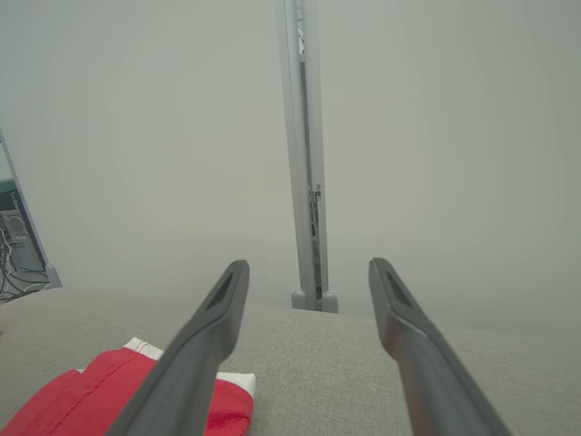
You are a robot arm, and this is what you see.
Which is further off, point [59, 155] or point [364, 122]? point [59, 155]
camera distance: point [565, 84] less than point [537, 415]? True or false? false
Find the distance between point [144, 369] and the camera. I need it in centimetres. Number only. 24.0
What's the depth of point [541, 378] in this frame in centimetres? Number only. 26.8
